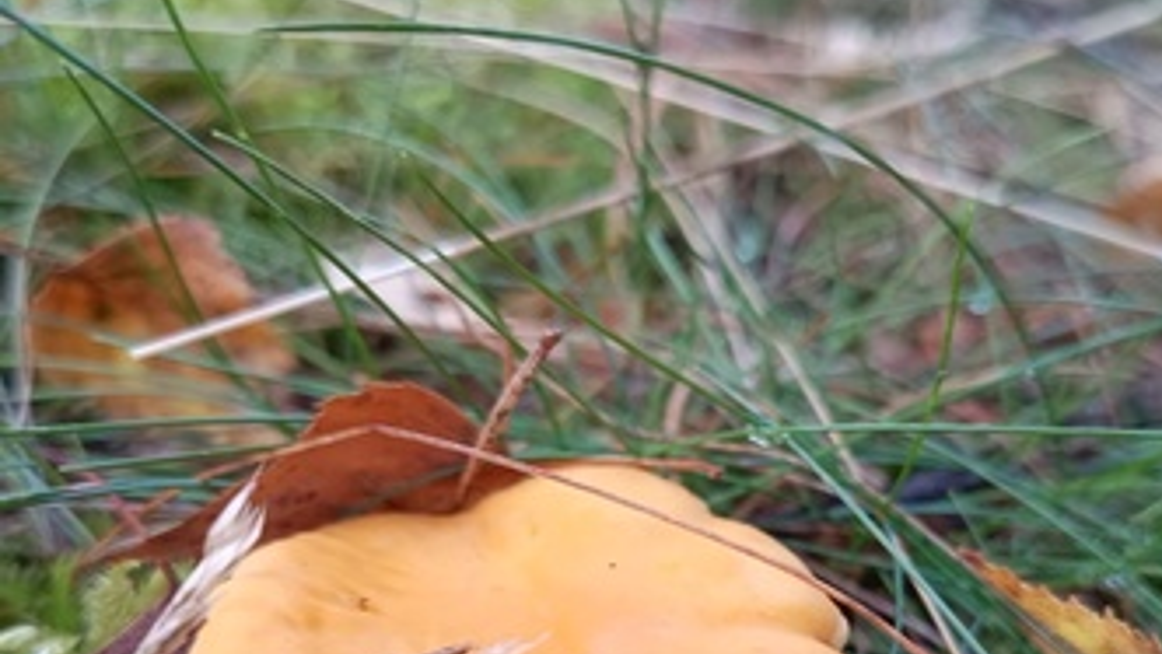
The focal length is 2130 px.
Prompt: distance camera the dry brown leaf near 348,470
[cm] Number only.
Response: 19

